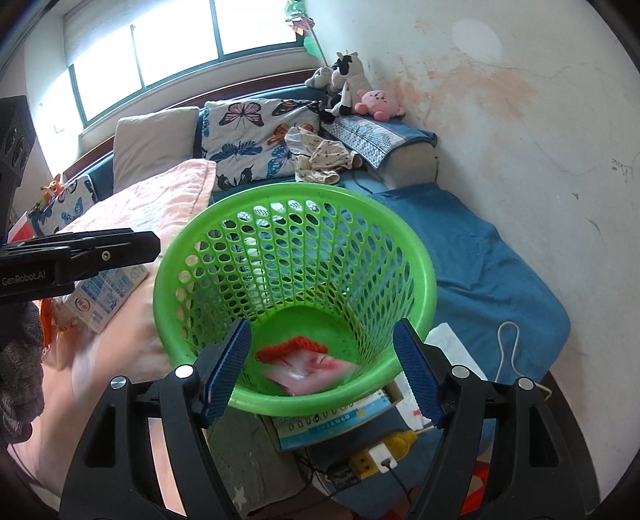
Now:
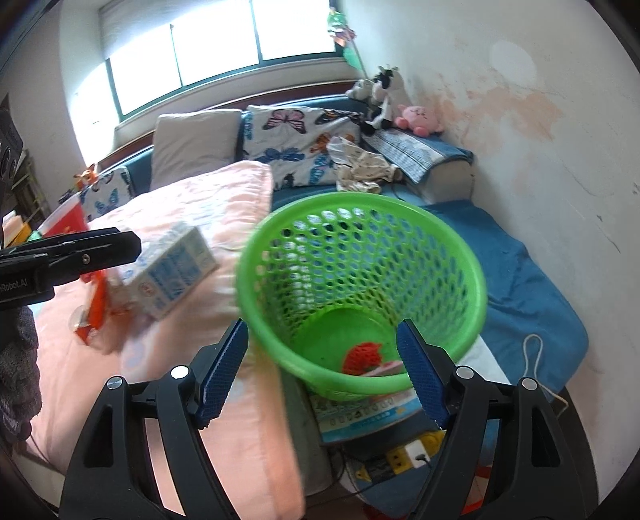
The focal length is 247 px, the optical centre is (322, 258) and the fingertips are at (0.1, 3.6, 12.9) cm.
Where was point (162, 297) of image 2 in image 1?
[98, 310]
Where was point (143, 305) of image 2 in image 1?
[83, 320]
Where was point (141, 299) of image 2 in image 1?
[80, 314]
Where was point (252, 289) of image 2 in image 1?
[173, 298]
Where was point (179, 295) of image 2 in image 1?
[114, 307]
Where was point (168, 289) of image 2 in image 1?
[102, 302]
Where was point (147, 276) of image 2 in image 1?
[81, 291]
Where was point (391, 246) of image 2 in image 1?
[341, 239]
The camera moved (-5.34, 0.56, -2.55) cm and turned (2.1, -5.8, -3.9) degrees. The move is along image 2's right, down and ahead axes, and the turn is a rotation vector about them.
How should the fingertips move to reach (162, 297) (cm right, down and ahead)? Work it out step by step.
Match in image 1: (98, 310)
Lens distortion: too large to triangulate
Depth by eye ≈ 23.1 cm
Right of the camera ≈ -17.8 cm
Down from the camera ≈ 4.4 cm
Offset = (right, down, depth) - fingertips = (-17.8, 4.4, 23.1) - (0.1, 3.6, 12.9) = (-17.9, 0.8, 10.2) cm
If I closed now, would that point be between the fingertips? no
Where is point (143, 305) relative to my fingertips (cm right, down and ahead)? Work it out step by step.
Match in image 1: (83, 320)
Lens distortion: too large to triangulate
Depth by eye ≈ 21.1 cm
Right of the camera ≈ -19.3 cm
Down from the camera ≈ 5.2 cm
Offset = (right, down, depth) - fingertips = (-19.3, 5.2, 21.1) - (0.1, 3.6, 12.9) = (-19.4, 1.6, 8.2) cm
If I closed now, would that point be between the fingertips? no
